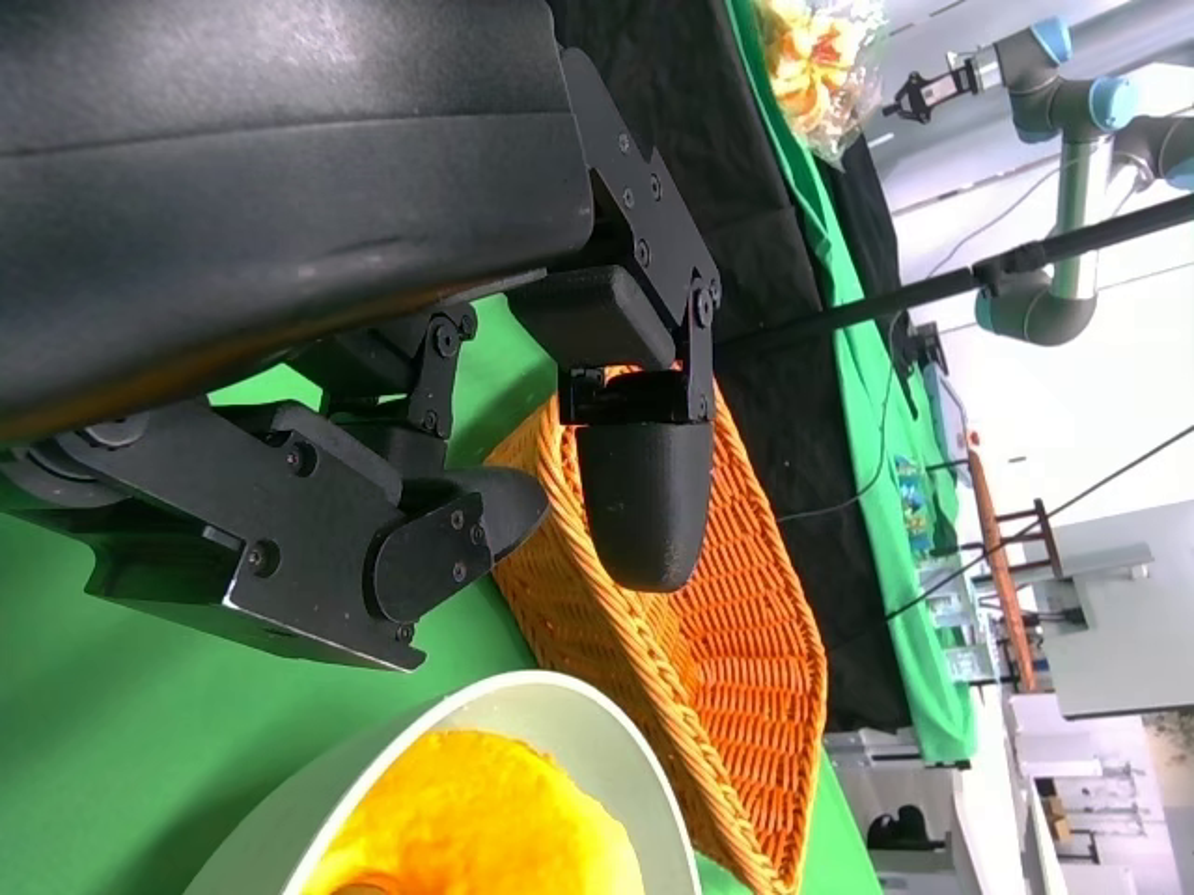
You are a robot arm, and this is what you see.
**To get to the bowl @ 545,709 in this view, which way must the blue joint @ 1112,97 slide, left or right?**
left

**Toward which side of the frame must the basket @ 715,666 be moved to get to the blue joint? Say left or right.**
right

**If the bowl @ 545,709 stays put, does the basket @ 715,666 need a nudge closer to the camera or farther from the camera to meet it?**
closer

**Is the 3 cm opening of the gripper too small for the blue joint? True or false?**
true

